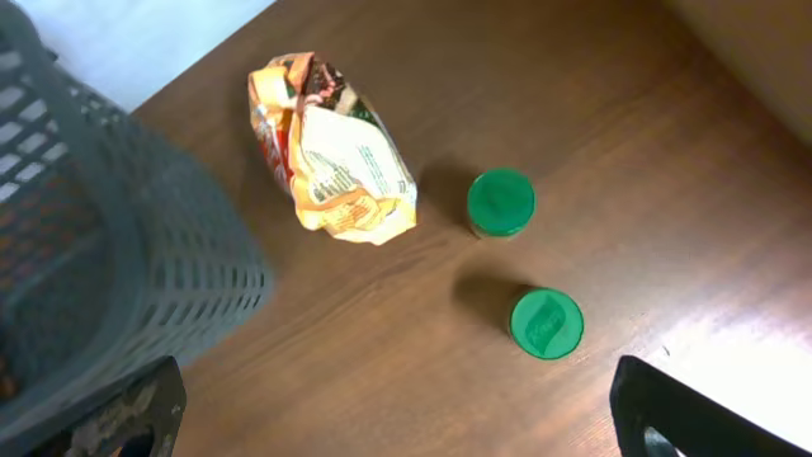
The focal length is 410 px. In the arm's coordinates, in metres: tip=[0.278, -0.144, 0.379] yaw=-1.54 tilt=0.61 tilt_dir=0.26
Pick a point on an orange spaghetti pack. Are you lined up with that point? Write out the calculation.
Orange spaghetti pack: at (327, 146)
Where the gripper would land if lowered vertically: (456, 311)
Error right in the image ≈ -0.119 m
Error up in the image ≈ 0.161 m
Image right, in the arm's axes = (cos(yaw), sin(yaw)) = (cos(-1.54), sin(-1.54)) = (0.031, -1.000)
Image up, in the arm's axes = (-sin(yaw), cos(yaw)) = (1.000, 0.031)
Move = error right * image right + error up * image up = -0.119 * (0.031, -1.000) + 0.161 * (1.000, 0.031) = (0.157, 0.124) m
Target = tip + move = (0.278, -0.144) + (0.157, 0.124) = (0.435, -0.020) m
Length of the move = sqrt(0.157^2 + 0.124^2) = 0.200 m
Lined up (within 0.02 m)? 0.200 >= 0.02, so no
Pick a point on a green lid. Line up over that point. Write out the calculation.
Green lid: at (500, 192)
Where the gripper would land if lowered vertically: (456, 311)
Error right in the image ≈ 0.047 m
Error up in the image ≈ 0.119 m
Image right, in the arm's axes = (cos(yaw), sin(yaw)) = (cos(-1.54), sin(-1.54)) = (0.031, -1.000)
Image up, in the arm's axes = (-sin(yaw), cos(yaw)) = (1.000, 0.031)
Move = error right * image right + error up * image up = 0.047 * (0.031, -1.000) + 0.119 * (1.000, 0.031) = (0.120, -0.043) m
Target = tip + move = (0.278, -0.144) + (0.120, -0.043) = (0.398, -0.187) m
Length of the move = sqrt(0.120^2 + (-0.043)^2) = 0.127 m
Lined up already (within 0.02 m)? 0.127 >= 0.02, so no
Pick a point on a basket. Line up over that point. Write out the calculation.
Basket: at (136, 278)
Where the gripper would land if lowered vertically: (456, 311)
Error right in the image ≈ -0.175 m
Error up in the image ≈ 0.026 m
Image right, in the arm's axes = (cos(yaw), sin(yaw)) = (cos(-1.54), sin(-1.54)) = (0.031, -1.000)
Image up, in the arm's axes = (-sin(yaw), cos(yaw)) = (1.000, 0.031)
Move = error right * image right + error up * image up = -0.175 * (0.031, -1.000) + 0.026 * (1.000, 0.031) = (0.021, 0.176) m
Target = tip + move = (0.278, -0.144) + (0.021, 0.176) = (0.299, 0.032) m
Length of the move = sqrt(0.021^2 + 0.176^2) = 0.177 m
Lined up already (within 0.02 m)? 0.177 >= 0.02, so no
